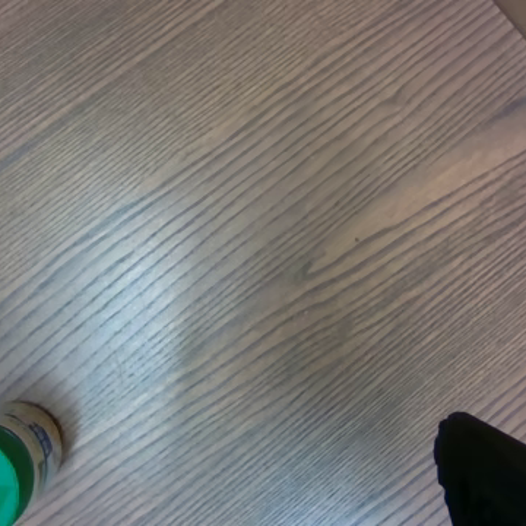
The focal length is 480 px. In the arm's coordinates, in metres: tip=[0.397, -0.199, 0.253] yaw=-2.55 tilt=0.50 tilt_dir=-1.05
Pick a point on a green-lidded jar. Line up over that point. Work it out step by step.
Green-lidded jar: at (12, 443)
Spot straight below the gripper: (198, 332)
Error right in the picture: about -0.109 m
Error up in the picture: about -0.060 m
Picture right, in the arm's axes = (cos(yaw), sin(yaw)) = (cos(-2.55), sin(-2.55)) = (-0.830, -0.558)
Picture up, in the arm's axes = (-sin(yaw), cos(yaw)) = (0.558, -0.830)
Move = error right * picture right + error up * picture up = -0.109 * (-0.830, -0.558) + (-0.060) * (0.558, -0.830) = (0.057, 0.111) m
Goal = tip + move = (0.397, -0.199) + (0.057, 0.111) = (0.454, -0.088) m
Length of the move = sqrt(0.057^2 + 0.111^2) = 0.125 m
Already lined up (within 0.02 m)? 0.125 >= 0.02, so no
